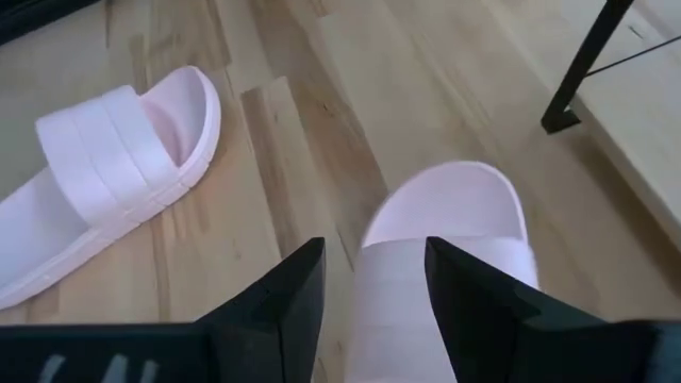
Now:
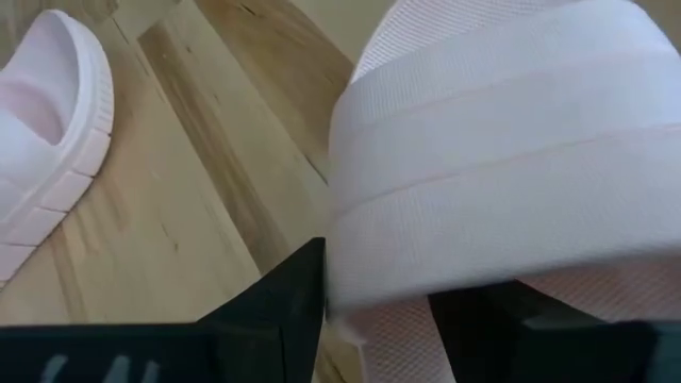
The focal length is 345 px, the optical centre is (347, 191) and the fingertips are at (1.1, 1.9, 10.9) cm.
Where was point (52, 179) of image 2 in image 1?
[169, 187]
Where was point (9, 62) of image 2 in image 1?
[151, 88]
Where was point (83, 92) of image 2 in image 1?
[204, 133]
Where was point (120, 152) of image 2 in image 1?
[212, 175]
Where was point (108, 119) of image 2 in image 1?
[211, 153]
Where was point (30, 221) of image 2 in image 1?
[146, 209]
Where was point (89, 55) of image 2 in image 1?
[212, 107]
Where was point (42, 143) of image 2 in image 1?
[171, 164]
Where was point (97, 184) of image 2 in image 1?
[191, 194]
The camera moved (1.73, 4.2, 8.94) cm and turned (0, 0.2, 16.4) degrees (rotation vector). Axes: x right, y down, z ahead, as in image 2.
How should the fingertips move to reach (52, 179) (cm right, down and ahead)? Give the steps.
Same point in image 1: (169, 187)
Lens distortion: small
With the camera's turn undone = (169, 187) rotated by (0, -0.2, -16.4) degrees = (174, 238)
Parallax in x = 174 - 52 = 122 px
Pixels from centre = 174 - 347 = -173 px
Depth = (focal length × move right - pixels from centre × move ahead) / parallax = (345 × 1.73 - (-173) × 8.94) / 122 = (596.85 - (-1546.62)) / 122 = 2143.47 / 122 = 17.6 cm
Right of the camera ≈ -15.3 cm
Down from the camera ≈ -0.7 cm
From the fingertips = (right, down, depth) - fingertips = (-15.3, -0.7, 17.6) - (1.1, 1.9, 10.9) = (-16.4, -2.6, 6.7) cm
Between the fingers? no
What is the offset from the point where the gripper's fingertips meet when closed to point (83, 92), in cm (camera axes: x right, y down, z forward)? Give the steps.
Same point in image 1: (204, 133)
Lens distortion: small
With the camera's turn undone = (204, 133) rotated by (0, -0.2, -16.4) degrees = (192, 176)
Parallax in x = 192 - 83 = 109 px
Pixels from centre = 192 - 347 = -155 px
Depth = (focal length × move right - pixels from centre × move ahead) / parallax = (345 × 1.73 - (-155) × 8.94) / 109 = (596.85 - (-1385.7)) / 109 = 1982.55 / 109 = 18.2 cm
Right of the camera ≈ -14.2 cm
Down from the camera ≈ -5.4 cm
From the fingertips = (right, down, depth) - fingertips = (-14.2, -5.4, 18.2) - (1.1, 1.9, 10.9) = (-15.3, -7.3, 7.3) cm
Between the fingers? no
